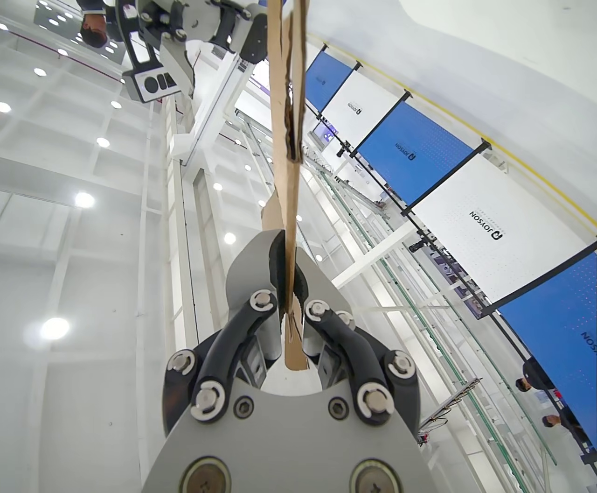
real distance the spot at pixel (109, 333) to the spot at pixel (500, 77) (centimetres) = 740.7
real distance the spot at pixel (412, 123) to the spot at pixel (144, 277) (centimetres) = 697.9
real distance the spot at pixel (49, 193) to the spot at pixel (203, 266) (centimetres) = 450.0
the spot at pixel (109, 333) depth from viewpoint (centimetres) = 500.9
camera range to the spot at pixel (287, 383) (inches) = 210.8
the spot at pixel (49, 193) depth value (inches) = 218.5
